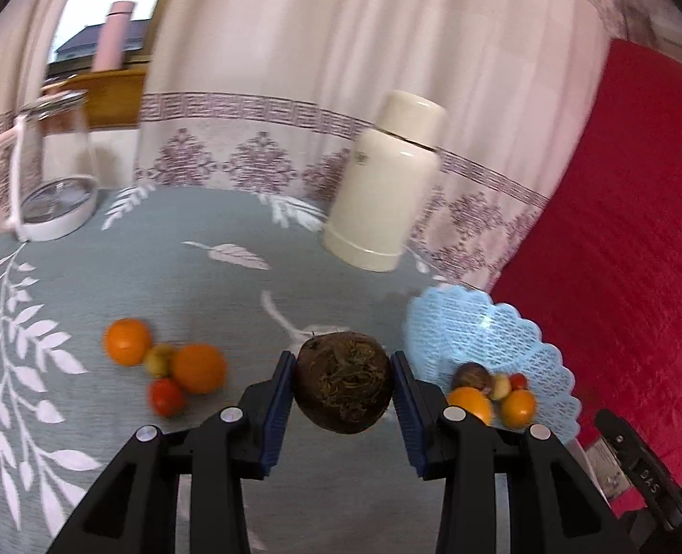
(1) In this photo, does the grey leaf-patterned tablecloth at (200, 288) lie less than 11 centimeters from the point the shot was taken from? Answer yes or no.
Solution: No.
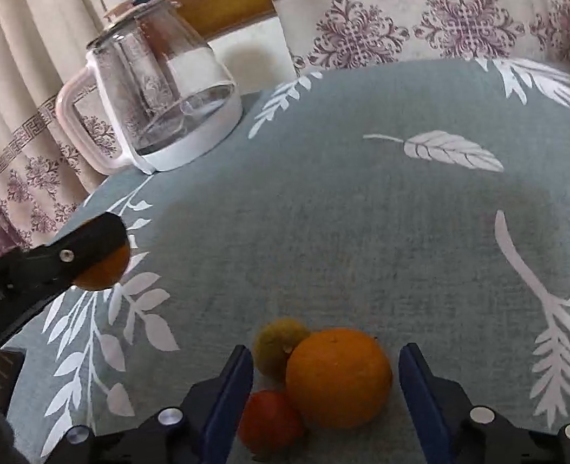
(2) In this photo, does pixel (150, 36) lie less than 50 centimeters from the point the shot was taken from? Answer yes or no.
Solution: Yes.
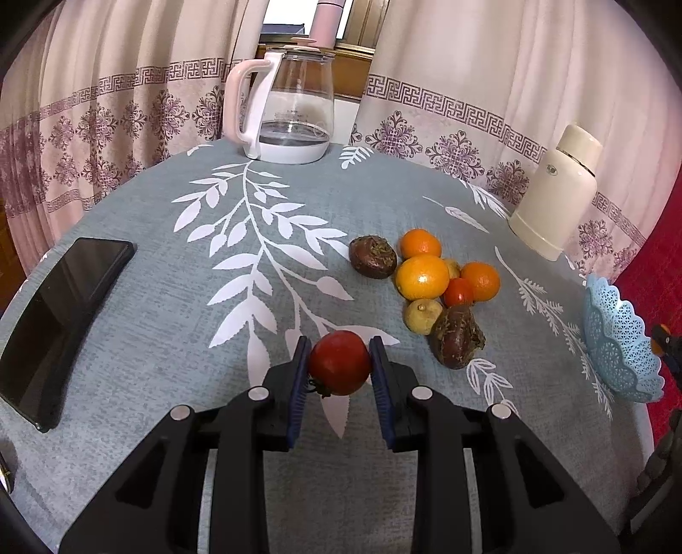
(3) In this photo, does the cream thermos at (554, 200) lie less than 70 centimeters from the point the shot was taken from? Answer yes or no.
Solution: Yes.
